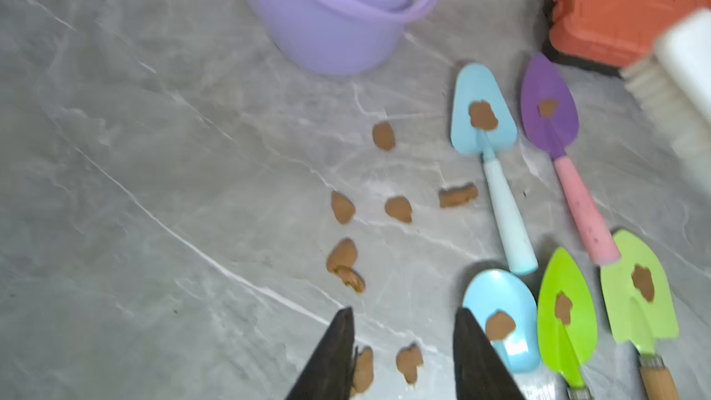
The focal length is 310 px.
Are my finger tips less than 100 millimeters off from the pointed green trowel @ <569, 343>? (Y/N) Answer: N
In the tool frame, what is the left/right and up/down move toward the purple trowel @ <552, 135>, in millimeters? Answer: The alignment correction needed for the purple trowel @ <552, 135> in the gripper's own frame is 166 millimeters right and 45 millimeters down.
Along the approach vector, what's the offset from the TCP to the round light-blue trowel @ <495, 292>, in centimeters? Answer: Depth-wise, along the approach, the round light-blue trowel @ <495, 292> lies in front of the fingers by 13.8 centimeters.
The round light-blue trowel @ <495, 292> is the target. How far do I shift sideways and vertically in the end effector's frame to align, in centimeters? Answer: Aligning the claw with the round light-blue trowel @ <495, 292> in the gripper's own frame takes 8.8 centimeters right and 14.7 centimeters down.
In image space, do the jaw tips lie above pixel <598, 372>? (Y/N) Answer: Y.
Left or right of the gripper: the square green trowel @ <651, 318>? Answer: The side of the gripper that the square green trowel @ <651, 318> is on is the right.
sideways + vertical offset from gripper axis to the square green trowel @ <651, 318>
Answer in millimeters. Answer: The alignment correction needed for the square green trowel @ <651, 318> in the gripper's frame is 244 millimeters right and 179 millimeters down.
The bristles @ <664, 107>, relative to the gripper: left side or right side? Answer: Aligning the TCP with the bristles @ <664, 107> requires a shift to the right.
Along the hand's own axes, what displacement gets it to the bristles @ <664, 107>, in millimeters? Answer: Using the gripper's own axes, the move from the fingertips to the bristles @ <664, 107> is 119 millimeters right, 44 millimeters up and 69 millimeters forward.
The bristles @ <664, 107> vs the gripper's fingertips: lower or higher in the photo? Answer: In the photo, the bristles @ <664, 107> appears higher than the gripper's fingertips.
